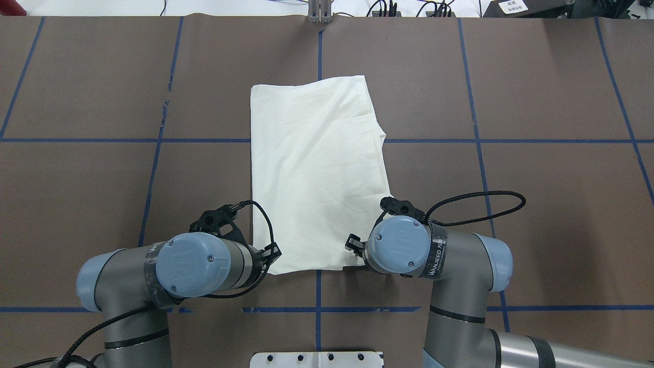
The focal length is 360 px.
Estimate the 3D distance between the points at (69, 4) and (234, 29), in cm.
64.1
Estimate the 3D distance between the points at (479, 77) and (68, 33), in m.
1.16
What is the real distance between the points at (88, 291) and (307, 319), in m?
0.43
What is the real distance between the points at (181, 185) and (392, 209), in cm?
51.5
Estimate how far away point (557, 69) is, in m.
0.98
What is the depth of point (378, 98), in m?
0.94
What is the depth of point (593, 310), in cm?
76.5
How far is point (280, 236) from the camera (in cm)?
79.4
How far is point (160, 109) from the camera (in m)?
0.93
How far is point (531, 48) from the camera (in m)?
1.02
